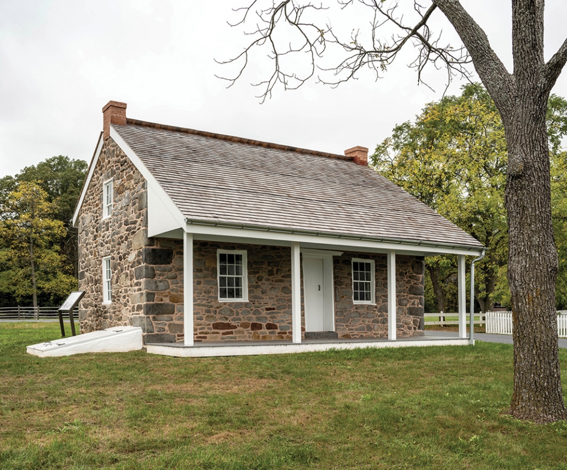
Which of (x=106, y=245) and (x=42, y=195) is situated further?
(x=42, y=195)

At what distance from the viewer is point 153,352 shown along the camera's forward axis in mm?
12672

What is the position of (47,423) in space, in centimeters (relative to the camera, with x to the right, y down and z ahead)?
(-268, 214, 669)

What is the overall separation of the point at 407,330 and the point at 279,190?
5.87 m

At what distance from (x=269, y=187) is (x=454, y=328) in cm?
1412

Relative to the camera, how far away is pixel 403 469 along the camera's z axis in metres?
5.61

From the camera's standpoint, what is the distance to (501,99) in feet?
24.9

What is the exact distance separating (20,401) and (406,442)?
495 centimetres

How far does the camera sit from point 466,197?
26281 millimetres

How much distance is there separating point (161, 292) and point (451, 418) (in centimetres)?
779

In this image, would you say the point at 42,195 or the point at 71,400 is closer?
the point at 71,400

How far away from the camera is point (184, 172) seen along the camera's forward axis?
13.9 metres

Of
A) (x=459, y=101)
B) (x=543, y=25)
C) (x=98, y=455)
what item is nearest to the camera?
(x=98, y=455)

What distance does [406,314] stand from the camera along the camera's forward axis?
17344 millimetres

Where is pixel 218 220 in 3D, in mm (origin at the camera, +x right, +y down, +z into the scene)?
(-1325, -287, 11938)

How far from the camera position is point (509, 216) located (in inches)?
295

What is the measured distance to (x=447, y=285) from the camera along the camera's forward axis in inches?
1610

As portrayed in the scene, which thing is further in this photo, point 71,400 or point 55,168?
point 55,168

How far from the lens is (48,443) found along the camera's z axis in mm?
5934

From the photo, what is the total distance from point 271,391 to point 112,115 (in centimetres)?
1020

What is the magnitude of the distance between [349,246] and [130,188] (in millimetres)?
5725

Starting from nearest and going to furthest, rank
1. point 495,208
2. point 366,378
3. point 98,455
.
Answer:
point 98,455, point 366,378, point 495,208

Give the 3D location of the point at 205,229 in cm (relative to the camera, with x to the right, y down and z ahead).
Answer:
(-158, -11, 1190)
